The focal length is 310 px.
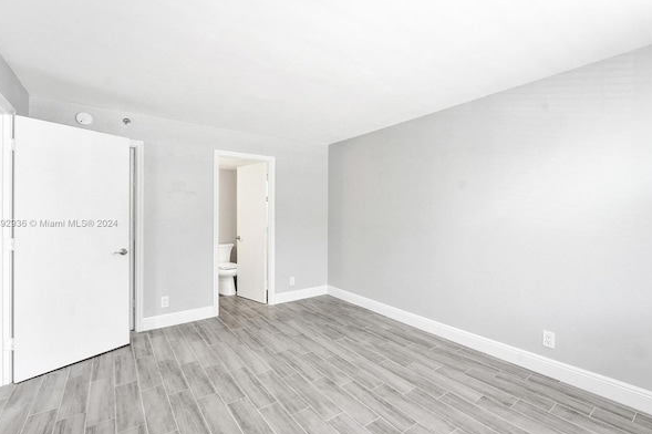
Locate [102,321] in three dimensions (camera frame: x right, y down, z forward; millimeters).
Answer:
(-2081, 977, 2886)

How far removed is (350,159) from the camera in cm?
459

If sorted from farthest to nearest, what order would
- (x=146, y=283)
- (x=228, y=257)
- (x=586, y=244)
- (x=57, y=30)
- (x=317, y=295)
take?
(x=228, y=257) > (x=317, y=295) > (x=146, y=283) > (x=586, y=244) > (x=57, y=30)

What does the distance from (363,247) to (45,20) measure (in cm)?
367

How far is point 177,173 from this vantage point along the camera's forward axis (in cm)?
368

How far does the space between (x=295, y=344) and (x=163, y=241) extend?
192 centimetres

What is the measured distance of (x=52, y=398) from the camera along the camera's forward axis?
7.23ft

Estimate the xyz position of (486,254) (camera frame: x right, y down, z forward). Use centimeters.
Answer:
(155, 36, 295)

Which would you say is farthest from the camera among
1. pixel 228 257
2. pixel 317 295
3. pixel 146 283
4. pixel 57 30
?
pixel 228 257

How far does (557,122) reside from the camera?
2469mm

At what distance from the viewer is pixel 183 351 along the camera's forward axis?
295 cm

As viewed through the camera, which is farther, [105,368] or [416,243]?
[416,243]

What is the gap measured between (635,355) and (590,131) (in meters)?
1.62

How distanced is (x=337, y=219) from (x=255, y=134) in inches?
68.3

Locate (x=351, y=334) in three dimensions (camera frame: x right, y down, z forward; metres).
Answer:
(0.28, 1.30, 3.37)

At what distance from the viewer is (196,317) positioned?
3784 mm

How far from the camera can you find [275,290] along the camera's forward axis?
4476 millimetres

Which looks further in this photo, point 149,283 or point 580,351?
point 149,283

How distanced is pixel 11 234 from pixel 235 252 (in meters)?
3.85

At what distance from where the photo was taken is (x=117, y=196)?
303 cm

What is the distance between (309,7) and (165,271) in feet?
10.3

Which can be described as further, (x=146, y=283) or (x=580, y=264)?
(x=146, y=283)

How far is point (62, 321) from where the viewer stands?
2638 millimetres
